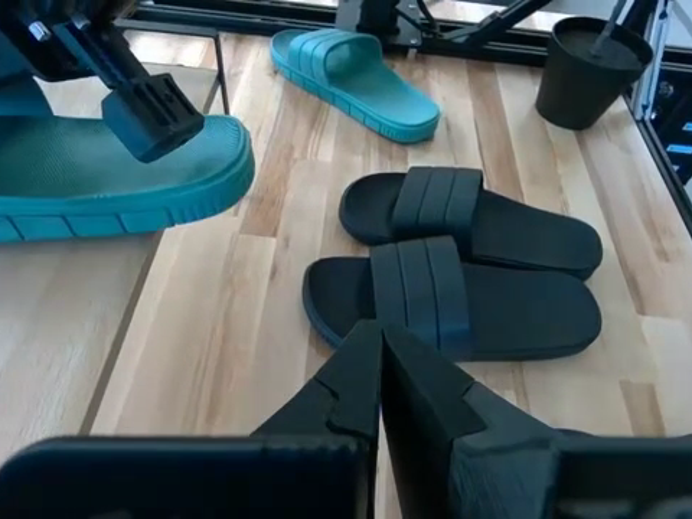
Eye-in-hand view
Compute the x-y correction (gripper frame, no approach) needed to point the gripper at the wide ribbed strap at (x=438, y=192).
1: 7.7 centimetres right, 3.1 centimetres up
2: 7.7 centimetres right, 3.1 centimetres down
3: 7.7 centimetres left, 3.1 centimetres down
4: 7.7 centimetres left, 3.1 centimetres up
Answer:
2
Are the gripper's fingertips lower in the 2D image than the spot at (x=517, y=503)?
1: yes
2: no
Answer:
2
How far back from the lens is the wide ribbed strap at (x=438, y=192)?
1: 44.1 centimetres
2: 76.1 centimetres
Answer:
1
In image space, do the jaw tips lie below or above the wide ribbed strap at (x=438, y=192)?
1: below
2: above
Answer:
1
